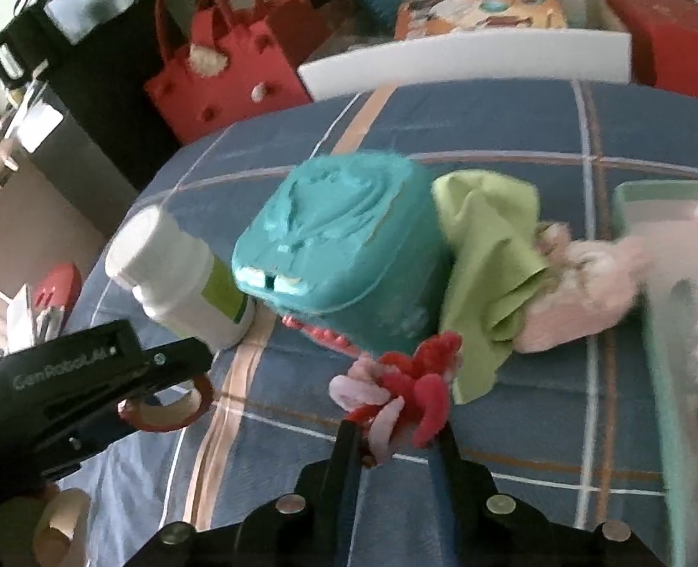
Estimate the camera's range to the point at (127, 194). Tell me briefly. 65.2 cm, roughly.
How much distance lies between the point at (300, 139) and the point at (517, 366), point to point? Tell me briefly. approx 32.4 cm
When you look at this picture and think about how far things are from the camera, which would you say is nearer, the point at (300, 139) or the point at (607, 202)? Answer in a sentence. The closer one is the point at (607, 202).
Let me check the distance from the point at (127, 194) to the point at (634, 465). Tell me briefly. Roughly 81.9 cm in a straight line.
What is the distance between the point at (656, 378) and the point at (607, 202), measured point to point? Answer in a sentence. I'd say 12.8 cm.
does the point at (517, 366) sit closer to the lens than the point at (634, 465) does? no
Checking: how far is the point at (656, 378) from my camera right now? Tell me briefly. Close to 12.8 cm.
